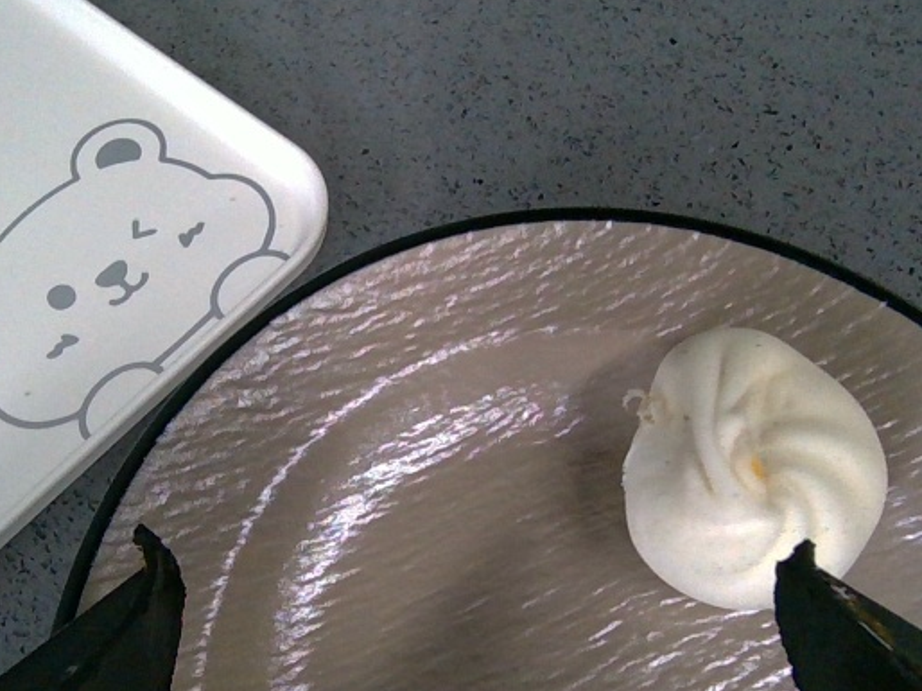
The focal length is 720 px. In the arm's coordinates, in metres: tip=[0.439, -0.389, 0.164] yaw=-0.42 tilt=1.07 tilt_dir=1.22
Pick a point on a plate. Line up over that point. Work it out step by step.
Plate: pixel (436, 656)
Going straight down, the gripper lands at: (475, 681)
Error right in the picture ≈ -0.009 m
Error up in the picture ≈ 0.005 m
Picture right, in the arm's axes = (cos(yaw), sin(yaw)) = (cos(-0.42), sin(-0.42)) = (0.913, -0.408)
Picture up, in the arm's axes = (-sin(yaw), cos(yaw)) = (0.408, 0.913)
Move = error right × picture right + error up × picture up = -0.009 × (0.913, -0.408) + 0.005 × (0.408, 0.913) = (-0.006, 0.008) m
Goal = tip + move = (0.439, -0.389) + (-0.006, 0.008) = (0.433, -0.381) m
Length of the move = √((-0.006)² + 0.008²) = 0.010 m
Lined up already (within 0.02 m)? 0.010 < 0.02, so yes
